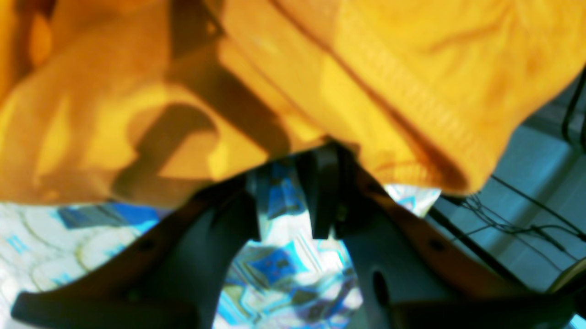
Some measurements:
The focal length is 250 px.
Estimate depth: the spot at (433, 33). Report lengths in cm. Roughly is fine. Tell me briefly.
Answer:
The spot at (433, 33) sits 10 cm from the camera.
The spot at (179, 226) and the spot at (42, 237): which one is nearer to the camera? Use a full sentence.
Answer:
Comparing how far the spot at (179, 226) and the spot at (42, 237) are from the camera, the nearer is the spot at (179, 226).
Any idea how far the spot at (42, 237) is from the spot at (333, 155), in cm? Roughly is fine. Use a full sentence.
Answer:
In the real scene, the spot at (42, 237) and the spot at (333, 155) are separated by 13 cm, point to point.
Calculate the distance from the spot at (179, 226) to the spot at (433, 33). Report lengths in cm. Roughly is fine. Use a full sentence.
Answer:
Measured point to point, the spot at (179, 226) and the spot at (433, 33) are 12 cm apart.
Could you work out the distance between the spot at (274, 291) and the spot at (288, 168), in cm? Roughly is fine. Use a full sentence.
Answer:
The segment joining the spot at (274, 291) and the spot at (288, 168) has a length of 10 cm.
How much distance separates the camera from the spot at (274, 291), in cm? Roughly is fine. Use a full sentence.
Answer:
The spot at (274, 291) has a depth from the camera of 16 cm.
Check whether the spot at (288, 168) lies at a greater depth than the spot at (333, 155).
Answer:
Yes
